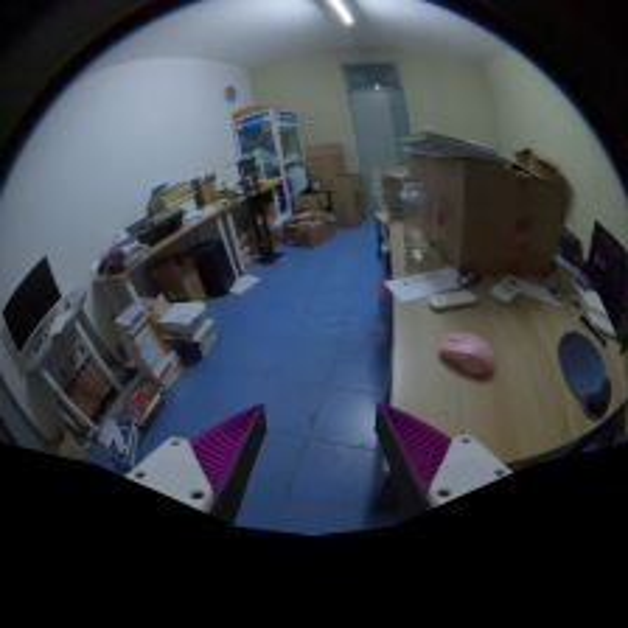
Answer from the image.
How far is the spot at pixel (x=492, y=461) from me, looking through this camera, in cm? 6.8 centimetres.
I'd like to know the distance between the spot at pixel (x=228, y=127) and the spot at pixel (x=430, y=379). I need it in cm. 379.8 centimetres.
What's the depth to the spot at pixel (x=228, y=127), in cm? 256.0 centimetres.
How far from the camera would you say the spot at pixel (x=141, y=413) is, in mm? 1057 millimetres.
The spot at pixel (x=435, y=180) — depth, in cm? 58.9 centimetres.
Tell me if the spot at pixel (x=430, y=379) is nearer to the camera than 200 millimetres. Nope.
